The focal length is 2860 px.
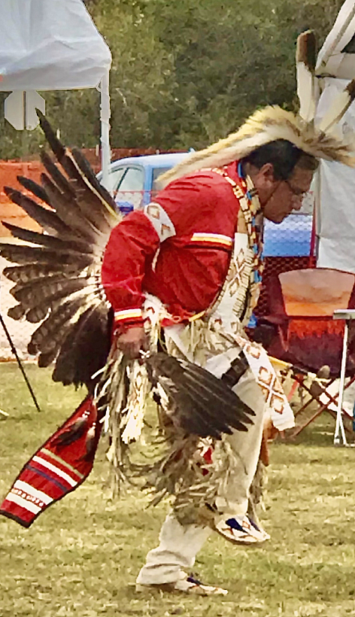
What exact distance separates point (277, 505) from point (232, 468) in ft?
10.6

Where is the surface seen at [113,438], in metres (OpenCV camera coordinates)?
(-0.18, 0.38, 8.29)

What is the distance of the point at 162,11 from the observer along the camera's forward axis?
6153 centimetres

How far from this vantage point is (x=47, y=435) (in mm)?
14693

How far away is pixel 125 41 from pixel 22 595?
51.8 metres

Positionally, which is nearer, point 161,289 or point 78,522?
point 161,289

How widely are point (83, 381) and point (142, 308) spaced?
440 millimetres

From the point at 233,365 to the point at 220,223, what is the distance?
1.52 feet

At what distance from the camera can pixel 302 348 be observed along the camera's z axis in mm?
15868

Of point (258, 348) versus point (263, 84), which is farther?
point (263, 84)

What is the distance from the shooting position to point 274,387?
28.1 ft

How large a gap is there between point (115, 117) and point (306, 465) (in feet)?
151

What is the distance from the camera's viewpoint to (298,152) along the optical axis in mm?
8490

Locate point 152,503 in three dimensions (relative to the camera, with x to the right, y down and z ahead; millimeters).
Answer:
(-74, 574, 8460)

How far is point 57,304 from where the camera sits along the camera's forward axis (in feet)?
27.7

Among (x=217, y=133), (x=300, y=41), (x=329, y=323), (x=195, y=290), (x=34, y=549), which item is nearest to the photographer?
(x=195, y=290)

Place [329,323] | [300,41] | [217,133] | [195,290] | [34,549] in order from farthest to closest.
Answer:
[217,133] → [329,323] → [300,41] → [34,549] → [195,290]

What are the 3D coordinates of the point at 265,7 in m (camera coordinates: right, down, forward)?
(1.77, -6.04, 57.48)

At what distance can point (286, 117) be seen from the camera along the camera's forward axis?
28.1 ft

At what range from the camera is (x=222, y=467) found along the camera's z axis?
331 inches

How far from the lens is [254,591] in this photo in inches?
353

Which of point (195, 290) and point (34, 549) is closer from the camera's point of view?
point (195, 290)

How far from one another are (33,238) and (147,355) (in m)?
0.65
